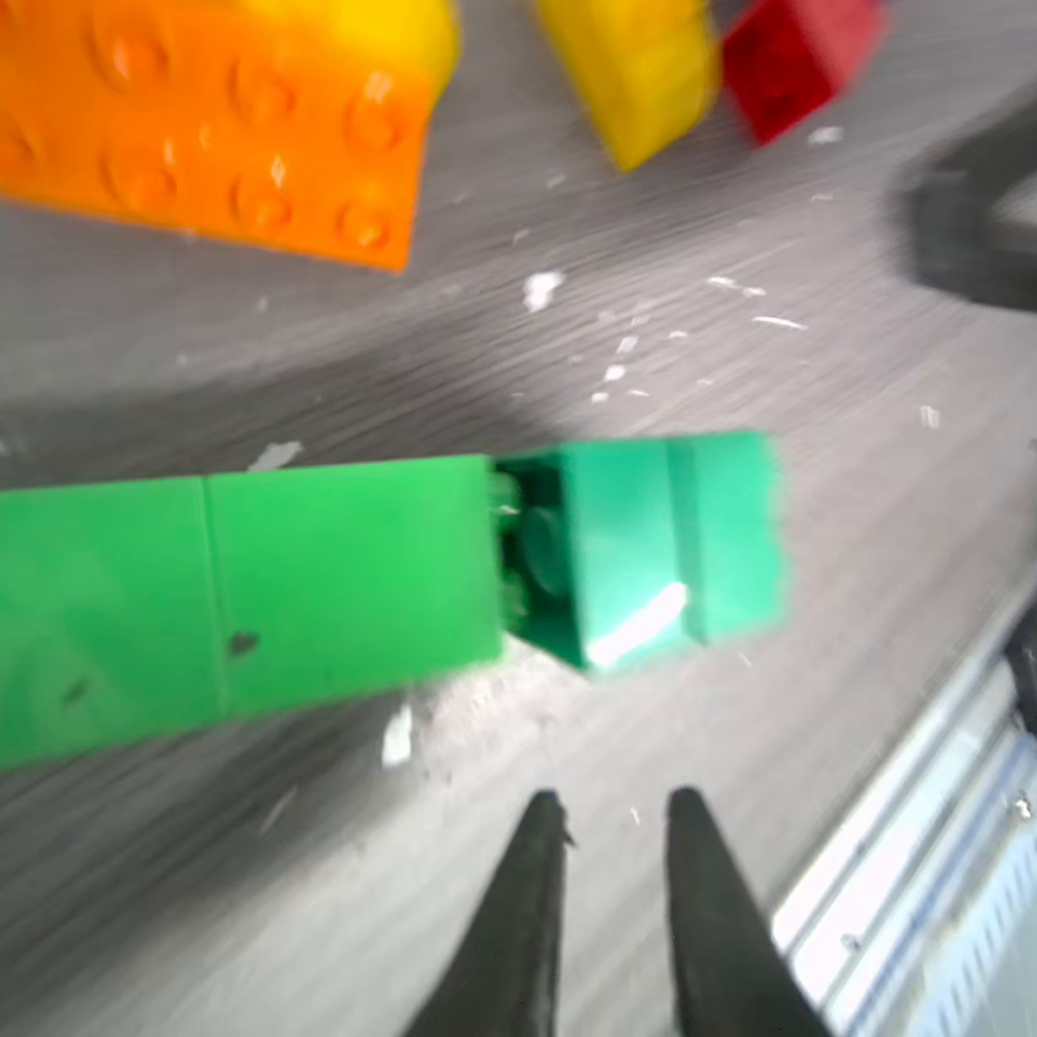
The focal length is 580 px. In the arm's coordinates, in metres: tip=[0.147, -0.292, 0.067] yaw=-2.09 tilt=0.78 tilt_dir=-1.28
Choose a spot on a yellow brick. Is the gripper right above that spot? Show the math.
Yellow brick: at (633, 48)
Going straight down, the gripper lands at: (484, 738)
Offset right in the picture ≈ 0.025 m
Offset up in the picture ≈ 0.155 m
Picture right, in the arm's axes = (cos(yaw), sin(yaw)) = (cos(-2.09), sin(-2.09)) = (-0.496, -0.868)
Picture up, in the arm's axes = (-sin(yaw), cos(yaw)) = (0.868, -0.496)
Move = offset right × picture right + offset up × picture up = 0.025 × (-0.496, -0.868) + 0.155 × (0.868, -0.496) = (0.122, -0.099) m
Goal = tip + move = (0.147, -0.292) + (0.122, -0.099) = (0.269, -0.391) m
Length of the move = √(0.122² + (-0.099)²) = 0.157 m
Lined up (within 0.02 m)? 0.157 ≥ 0.02, so no
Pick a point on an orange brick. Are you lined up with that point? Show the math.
Orange brick: at (195, 117)
Going straight down, the gripper lands at: (484, 738)
Offset right in the picture ≈ -0.059 m
Offset up in the picture ≈ 0.103 m
Picture right, in the arm's axes = (cos(yaw), sin(yaw)) = (cos(-2.09), sin(-2.09)) = (-0.496, -0.868)
Picture up, in the arm's axes = (-sin(yaw), cos(yaw)) = (0.868, -0.496)
Move = offset right × picture right + offset up × picture up = -0.059 × (-0.496, -0.868) + 0.103 × (0.868, -0.496) = (0.119, 0.000) m
Goal = tip + move = (0.147, -0.292) + (0.119, 0.000) = (0.266, -0.292) m
Length of the move = √(0.119² + 0.000²) = 0.119 m
Lined up (within 0.02 m)? 0.119 ≥ 0.02, so no
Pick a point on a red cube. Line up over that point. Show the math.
Red cube: at (800, 45)
Going straight down, the gripper lands at: (484, 738)
Offset right in the picture ≈ 0.076 m
Offset up in the picture ≈ 0.173 m
Picture right, in the arm's axes = (cos(yaw), sin(yaw)) = (cos(-2.09), sin(-2.09)) = (-0.496, -0.868)
Picture up, in the arm's axes = (-sin(yaw), cos(yaw)) = (0.868, -0.496)
Move = offset right × picture right + offset up × picture up = 0.076 × (-0.496, -0.868) + 0.173 × (0.868, -0.496) = (0.112, -0.152) m
Goal = tip + move = (0.147, -0.292) + (0.112, -0.152) = (0.259, -0.444) m
Length of the move = √(0.112² + (-0.152)²) = 0.189 m
Already lined up (within 0.02 m)? 0.189 ≥ 0.02, so no
